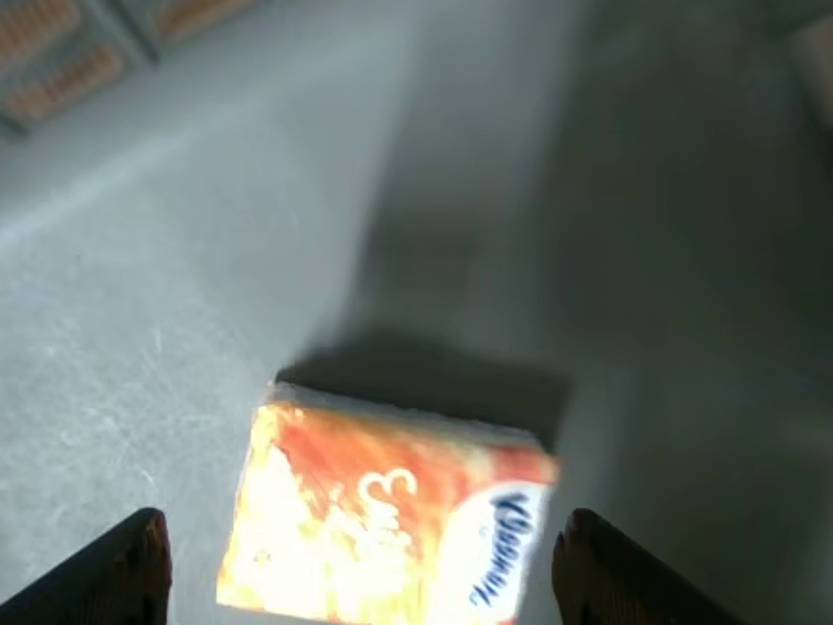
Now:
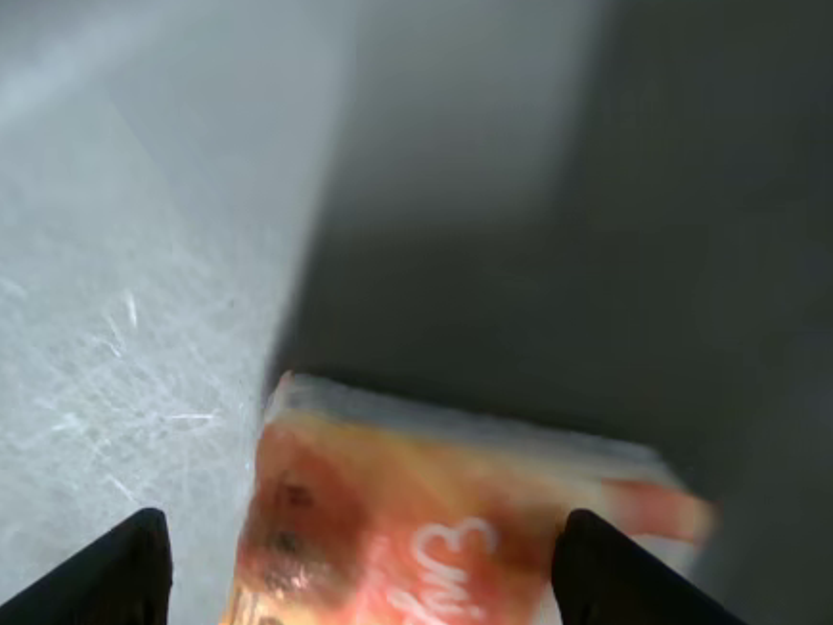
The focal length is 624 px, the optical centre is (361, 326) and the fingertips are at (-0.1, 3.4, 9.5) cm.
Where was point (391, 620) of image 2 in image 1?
[346, 544]
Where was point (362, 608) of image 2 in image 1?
[326, 536]
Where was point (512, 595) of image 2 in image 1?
[428, 524]
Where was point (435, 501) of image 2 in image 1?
[374, 459]
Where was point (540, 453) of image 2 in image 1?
[448, 429]
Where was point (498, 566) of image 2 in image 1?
[418, 503]
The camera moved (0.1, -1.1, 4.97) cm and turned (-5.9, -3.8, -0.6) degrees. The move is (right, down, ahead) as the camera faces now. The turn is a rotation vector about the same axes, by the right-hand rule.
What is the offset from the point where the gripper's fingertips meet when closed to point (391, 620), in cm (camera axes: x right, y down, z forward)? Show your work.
Match in image 1: (346, 544)
Lens distortion: small
Corrected for the turn = (346, 544) rotated by (5.9, 3.8, 0.6) degrees = (385, 474)
Disparity in y = 474 - 620 = -146 px
Pixels from centre = 474 - 326 = 148 px
Depth = (focal length * move down - pixels from centre * move ahead) / disparity = (624 * (-1.1) - 148 * 4.97) / (-146) = (-686.4 - 735.56) / (-146) = -1421.96 / (-146) = 9.7 cm
Right of the camera = (x - centre x) * depth / focal length = (391 - 361) * 9.7 / 624 = 0.5 cm
Down from the camera = (y - centre y) * depth / focal length = (620 - 326) * 9.7 / 624 = 4.6 cm
From the fingertips = (right, down, depth) - fingertips = (0.5, 4.6, 9.7) - (-0.1, 3.4, 9.5) = (0.6, 1.2, 0.2) cm
Between the fingers? maybe
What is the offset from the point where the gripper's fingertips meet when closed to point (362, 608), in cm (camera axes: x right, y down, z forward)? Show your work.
Match in image 1: (326, 536)
Lens distortion: small
Corrected for the turn = (326, 536) rotated by (5.9, 3.8, 0.6) degrees = (366, 466)
Disparity in y = 466 - 608 = -142 px
Pixels from centre = 466 - 326 = 140 px
Depth = (focal length * move down - pixels from centre * move ahead) / disparity = (624 * (-1.1) - 140 * 4.97) / (-142) = (-686.4 - 695.8) / (-142) = -1382.2 / (-142) = 9.7 cm
Right of the camera = (x - centre x) * depth / focal length = (362 - 361) * 9.7 / 624 = 0.0 cm
Down from the camera = (y - centre y) * depth / focal length = (608 - 326) * 9.7 / 624 = 4.4 cm
From the fingertips = (right, down, depth) - fingertips = (0.0, 4.4, 9.7) - (-0.1, 3.4, 9.5) = (0.1, 1.0, 0.2) cm
Between the fingers? maybe
